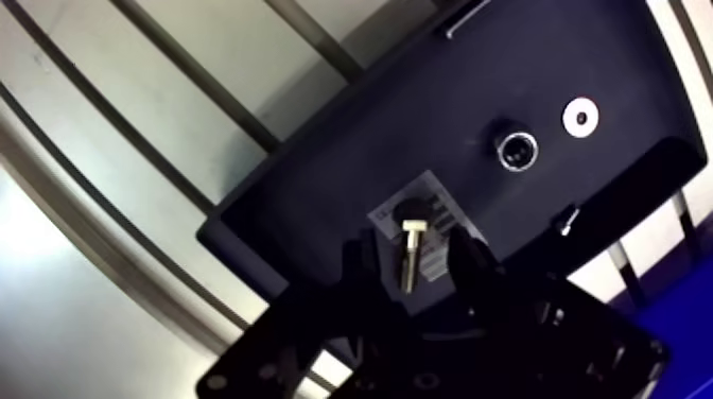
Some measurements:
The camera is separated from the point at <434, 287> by 202mm.
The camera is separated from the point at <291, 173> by 181mm.
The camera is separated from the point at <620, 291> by 203mm.
